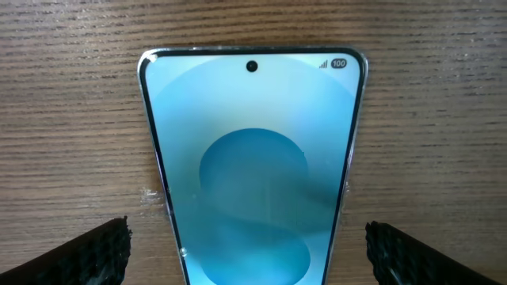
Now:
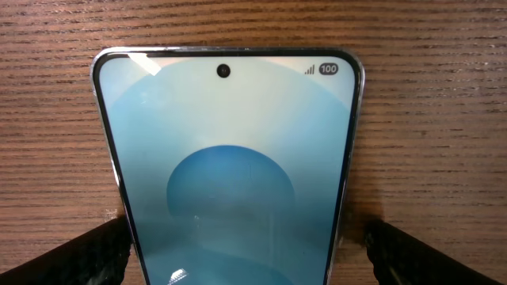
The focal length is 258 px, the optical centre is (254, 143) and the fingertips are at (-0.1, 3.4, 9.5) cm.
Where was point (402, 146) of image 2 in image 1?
[396, 125]
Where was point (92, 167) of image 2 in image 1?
[131, 150]
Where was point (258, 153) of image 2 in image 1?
[279, 134]
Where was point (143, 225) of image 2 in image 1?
[178, 200]
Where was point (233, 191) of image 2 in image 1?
[257, 167]
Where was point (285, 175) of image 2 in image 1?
[300, 151]
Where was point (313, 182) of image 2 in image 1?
[323, 157]
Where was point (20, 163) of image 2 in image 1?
[67, 149]
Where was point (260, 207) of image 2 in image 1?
[278, 179]
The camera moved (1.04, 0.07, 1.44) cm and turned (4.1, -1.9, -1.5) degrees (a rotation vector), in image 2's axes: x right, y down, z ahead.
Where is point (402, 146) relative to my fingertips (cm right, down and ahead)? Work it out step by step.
Same point in image 1: (396, 125)
Lens distortion: small
Without the rotation = (396, 125) rotated by (-4.1, 1.9, 1.5) degrees = (407, 147)
Parallax in x = 407 - 402 = 5 px, too small to triangulate
Estimated depth ≈ 8.4 cm
Right of the camera = (x - centre x) * depth / focal length = (402 - 254) * 8.4 / 258 = 4.8 cm
Down from the camera = (y - centre y) * depth / focal length = (146 - 143) * 8.4 / 258 = 0.1 cm
Offset = (right, down, depth) - fingertips = (4.8, 0.1, 8.4) - (-0.1, 3.4, 9.5) = (4.9, -3.3, -1.1) cm
Between the fingers? no
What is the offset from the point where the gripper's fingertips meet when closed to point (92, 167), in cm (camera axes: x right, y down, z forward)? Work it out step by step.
Same point in image 1: (131, 150)
Lens distortion: small
Without the rotation = (131, 150) rotated by (-4.1, 1.9, 1.5) degrees = (140, 165)
Parallax in x = 140 - 92 = 48 px
Pixels from centre = 140 - 254 = -114 px
Depth = (focal length * move right - pixels from centre * move ahead) / parallax = (258 * 1.04 - (-114) * 1.44) / 48 = (268.32 - (-164.16)) / 48 = 432.48 / 48 = 9.0 cm
Right of the camera = (x - centre x) * depth / focal length = (92 - 254) * 9.0 / 258 = -5.7 cm
Down from the camera = (y - centre y) * depth / focal length = (167 - 143) * 9.0 / 258 = 0.8 cm
Offset = (right, down, depth) - fingertips = (-5.7, 0.8, 9.0) - (-0.1, 3.4, 9.5) = (-5.6, -2.6, -0.5) cm
Between the fingers? no
